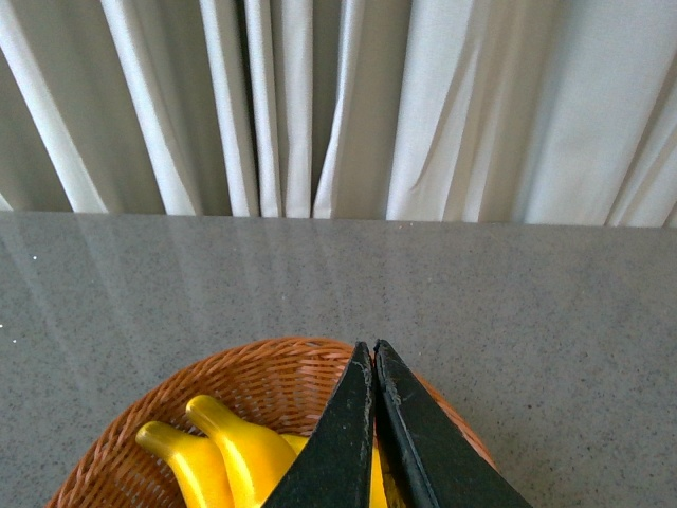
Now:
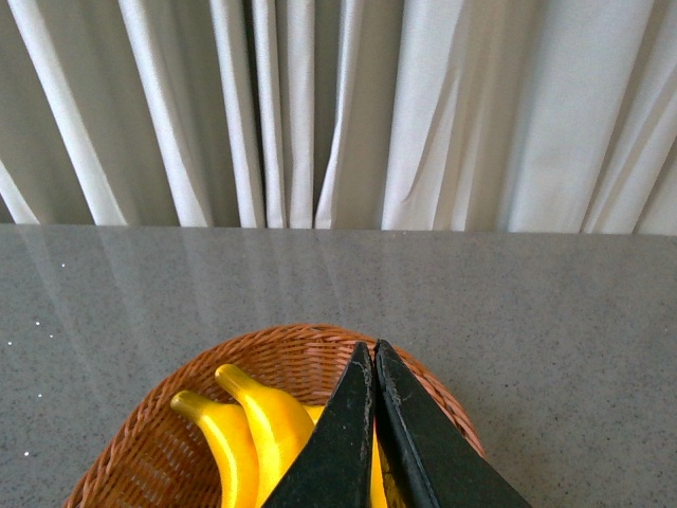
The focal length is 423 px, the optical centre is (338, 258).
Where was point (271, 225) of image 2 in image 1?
[265, 214]
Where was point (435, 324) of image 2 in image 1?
[446, 331]
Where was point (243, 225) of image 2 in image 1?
[235, 214]
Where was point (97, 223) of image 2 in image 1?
[75, 210]
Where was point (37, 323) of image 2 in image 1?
[1, 325]
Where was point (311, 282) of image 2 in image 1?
[308, 279]
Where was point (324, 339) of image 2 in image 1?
[320, 356]
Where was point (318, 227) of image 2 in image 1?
[317, 216]
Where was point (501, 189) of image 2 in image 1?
[520, 177]
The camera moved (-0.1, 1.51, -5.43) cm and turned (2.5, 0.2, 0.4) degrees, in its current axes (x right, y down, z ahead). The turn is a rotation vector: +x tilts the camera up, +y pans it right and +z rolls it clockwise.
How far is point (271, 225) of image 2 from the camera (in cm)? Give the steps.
Same point in image 1: (265, 214)
Lens distortion: small
Corrected for the turn = (265, 214) rotated by (-2.5, -0.2, -0.4) degrees = (263, 233)
Shift in x = 263 - 271 = -8 px, too small to triangulate
Depth ≈ 63.9 cm
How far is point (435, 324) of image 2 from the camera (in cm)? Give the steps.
Same point in image 1: (446, 331)
Lens distortion: small
Corrected for the turn = (446, 331) rotated by (-2.5, -0.2, -0.4) degrees = (446, 349)
Shift in y = 349 - 324 = 25 px
Pixels from centre = 349 - 258 = 91 px
Depth = (focal length · move down - pixels from centre · move ahead) / shift = (423 · 1.51 - 91 · (-5.43)) / 25 = (638.73 - (-494.13)) / 25 = 1132.86 / 25 = 45.3 cm
